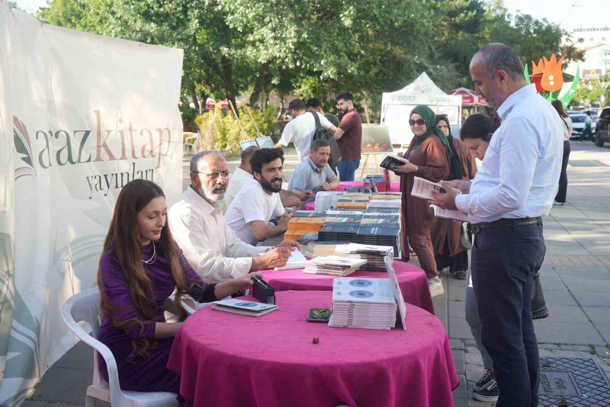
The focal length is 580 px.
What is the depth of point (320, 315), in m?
2.826
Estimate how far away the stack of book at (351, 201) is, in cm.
514.1
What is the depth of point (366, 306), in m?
2.654
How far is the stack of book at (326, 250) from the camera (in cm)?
387.1
